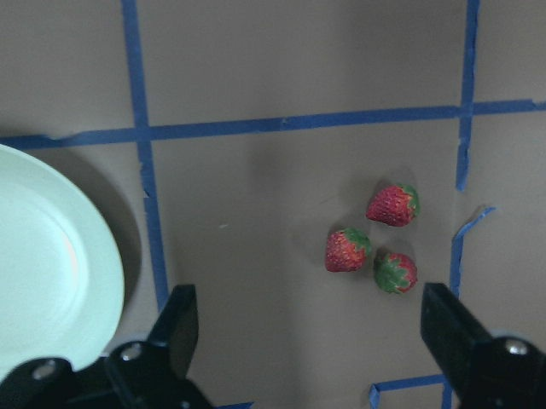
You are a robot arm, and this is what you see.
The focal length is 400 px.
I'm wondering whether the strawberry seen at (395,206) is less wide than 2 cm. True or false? false
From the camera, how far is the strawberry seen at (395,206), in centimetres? 28.1 cm
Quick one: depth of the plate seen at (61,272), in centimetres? 28.4 cm
